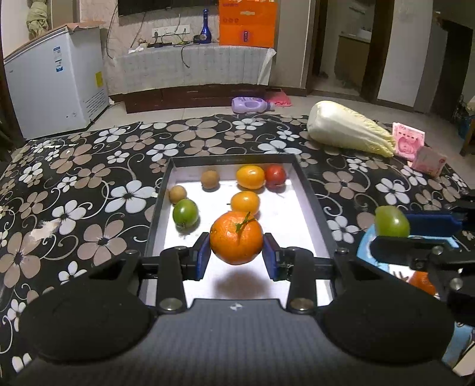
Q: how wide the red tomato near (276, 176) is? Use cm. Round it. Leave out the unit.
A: 3
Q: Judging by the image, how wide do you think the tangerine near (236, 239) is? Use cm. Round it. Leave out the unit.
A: 4
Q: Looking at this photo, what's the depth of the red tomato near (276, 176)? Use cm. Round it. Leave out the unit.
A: 29
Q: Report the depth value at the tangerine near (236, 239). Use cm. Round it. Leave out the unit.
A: 14
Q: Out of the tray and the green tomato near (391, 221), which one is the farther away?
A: tray
